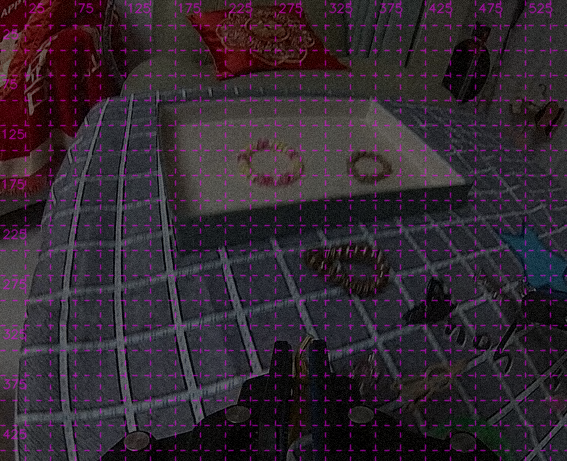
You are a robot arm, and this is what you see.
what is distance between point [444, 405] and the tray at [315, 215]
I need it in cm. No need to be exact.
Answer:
Around 16 centimeters.
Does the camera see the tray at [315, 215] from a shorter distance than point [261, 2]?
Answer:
Yep.
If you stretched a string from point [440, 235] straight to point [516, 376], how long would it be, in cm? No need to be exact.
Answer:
Around 15 centimeters.
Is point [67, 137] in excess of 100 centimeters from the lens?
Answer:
Nope.
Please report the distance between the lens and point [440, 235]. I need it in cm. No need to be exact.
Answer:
Around 28 centimeters.
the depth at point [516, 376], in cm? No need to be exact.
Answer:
Around 18 centimeters.
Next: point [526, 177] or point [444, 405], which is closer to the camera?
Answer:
Point [444, 405].
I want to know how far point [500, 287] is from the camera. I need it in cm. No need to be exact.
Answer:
Around 24 centimeters.
